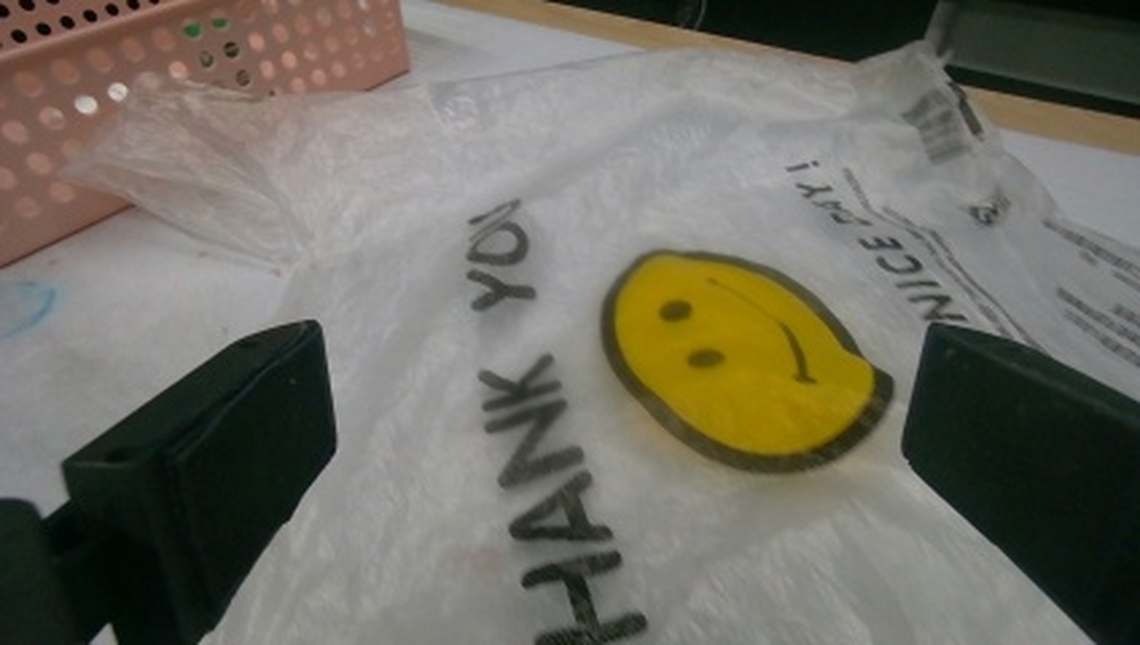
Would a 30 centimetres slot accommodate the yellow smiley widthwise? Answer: yes
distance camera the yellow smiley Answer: 20.7 centimetres
